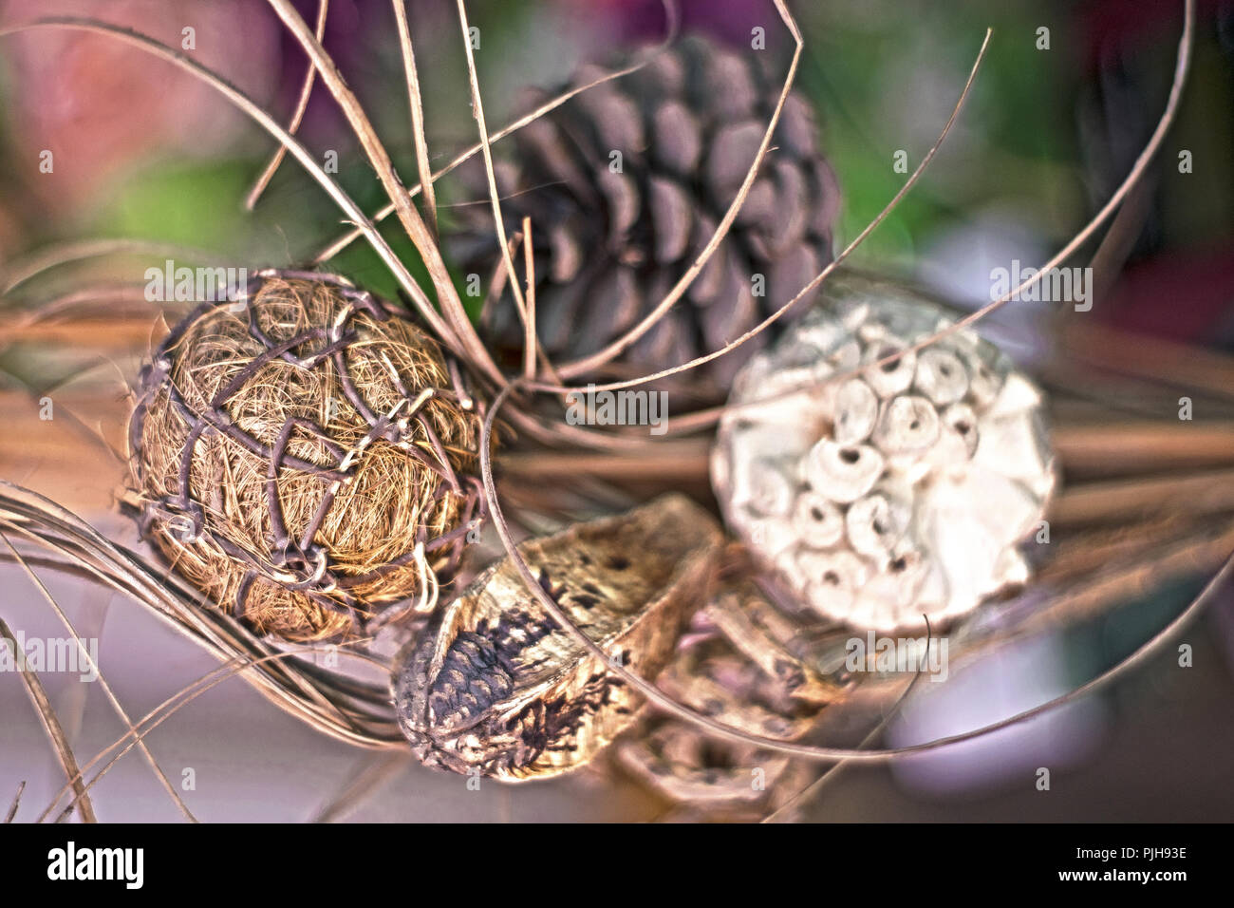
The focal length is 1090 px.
**Question:** Would a 4 cm slot accommodate the woven twine ball at pixel (x=304, y=456) widthwise?
**Answer:** No.

**Question:** Say the depth of the pine cone. Use centimetres. A rough figure will do.
**Answer:** 17 cm.

**Question:** Can you estimate how wide the pine cone actually is (centimetres)? A rough figure will do.
**Answer:** 6 cm.

**Question:** Compute the norm of the vector from the pine cone at pixel (x=657, y=209) to the woven twine ball at pixel (x=304, y=456). Use centimetres. A rough figure will do.
**Answer:** 6 cm.

**Question:** please estimate depth for the woven twine ball at pixel (x=304, y=456)
Use centimetres. A rough figure will do.
**Answer:** 16 cm.

